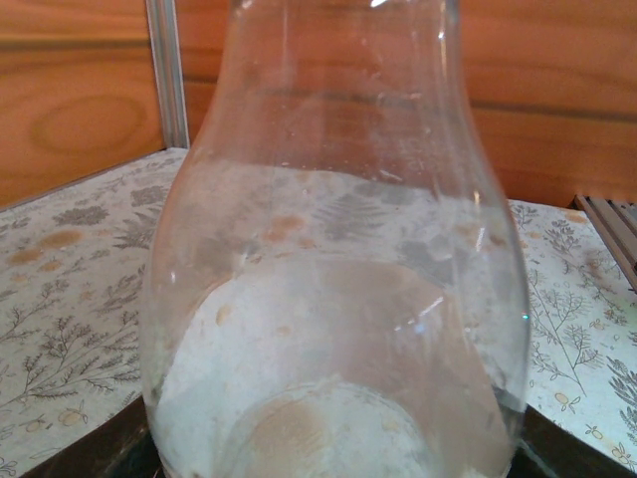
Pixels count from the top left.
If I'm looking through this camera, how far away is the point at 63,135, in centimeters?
I'd estimate 58.6cm.

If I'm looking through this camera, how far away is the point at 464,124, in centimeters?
I'd estimate 57.0cm.

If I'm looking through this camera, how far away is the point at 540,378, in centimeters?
I'd estimate 27.6cm.

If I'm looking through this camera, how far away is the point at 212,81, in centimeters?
I'd estimate 73.0cm.

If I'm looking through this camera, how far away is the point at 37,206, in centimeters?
I'd estimate 48.9cm.

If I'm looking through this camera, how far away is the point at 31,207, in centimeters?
I'd estimate 48.5cm.

